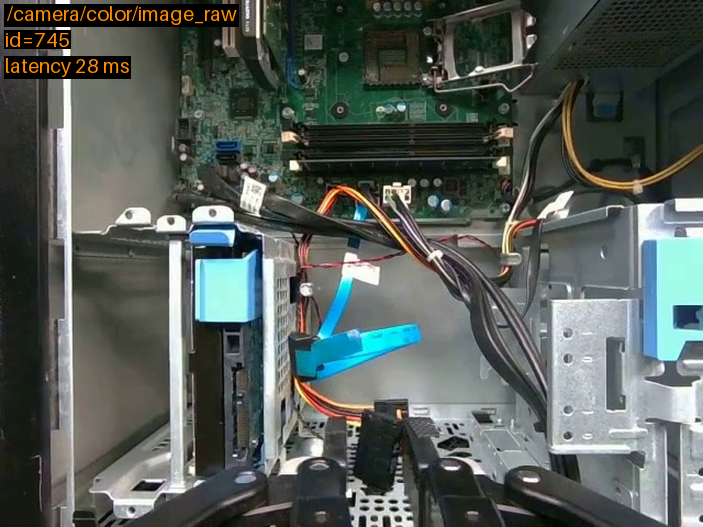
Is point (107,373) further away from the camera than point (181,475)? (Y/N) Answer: Y
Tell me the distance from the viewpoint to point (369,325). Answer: The camera is 336 millimeters from point (369,325).
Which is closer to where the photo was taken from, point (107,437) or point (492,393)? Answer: Point (107,437) is nearer the lens.
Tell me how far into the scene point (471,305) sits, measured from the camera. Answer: 235 millimeters, roughly.
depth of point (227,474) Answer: I'd estimate 106 millimeters.
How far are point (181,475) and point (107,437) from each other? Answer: ~71 millimeters
